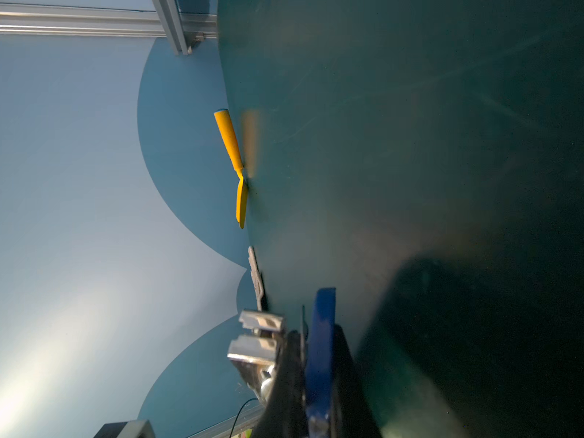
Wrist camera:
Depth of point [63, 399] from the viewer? Roughly 66.0 centimeters
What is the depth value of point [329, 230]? Roughly 13.0 centimeters
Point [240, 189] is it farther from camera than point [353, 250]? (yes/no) Yes
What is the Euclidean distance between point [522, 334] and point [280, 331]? Roughly 7.9 centimeters
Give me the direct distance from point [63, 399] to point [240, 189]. Roughly 67.5 centimeters
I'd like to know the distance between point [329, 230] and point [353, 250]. Roughly 2.5 centimeters
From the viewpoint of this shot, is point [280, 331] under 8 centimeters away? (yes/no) No
